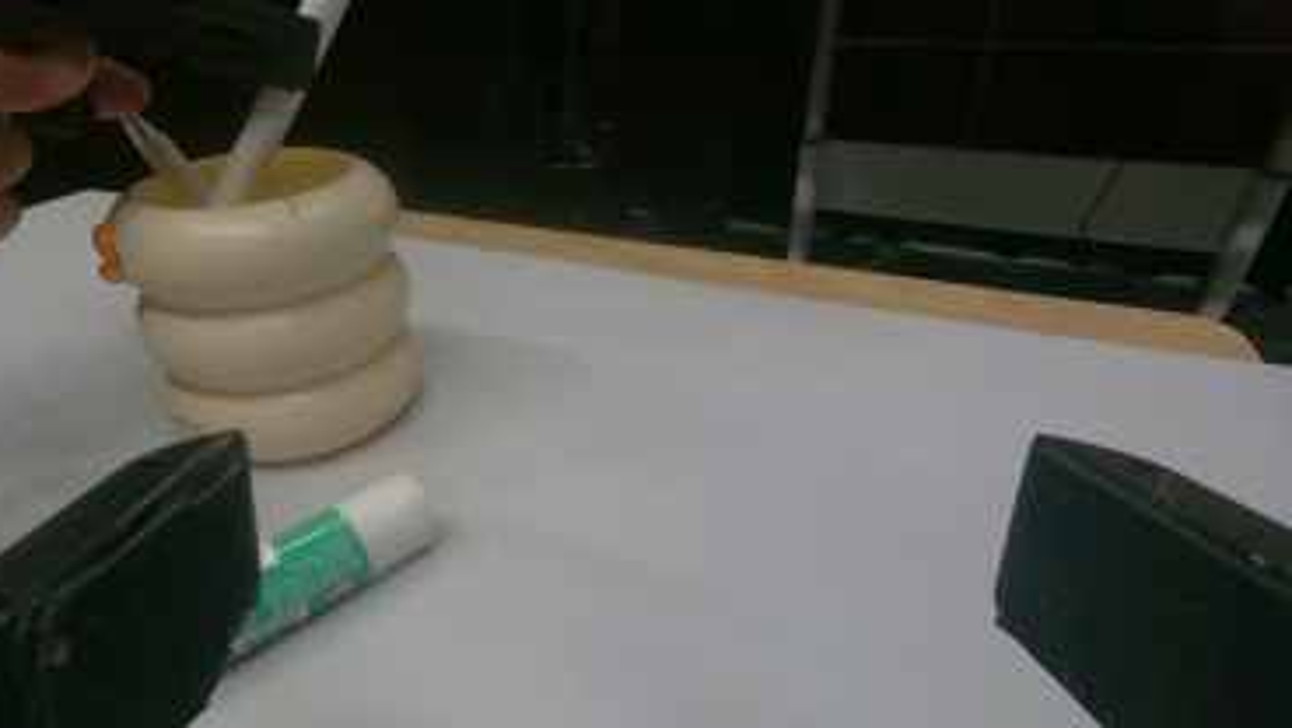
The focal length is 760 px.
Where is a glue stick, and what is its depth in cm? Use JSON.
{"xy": [337, 558], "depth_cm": 22.2}
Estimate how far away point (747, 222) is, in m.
1.88
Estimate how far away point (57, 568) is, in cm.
6.0
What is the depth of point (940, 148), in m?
1.53
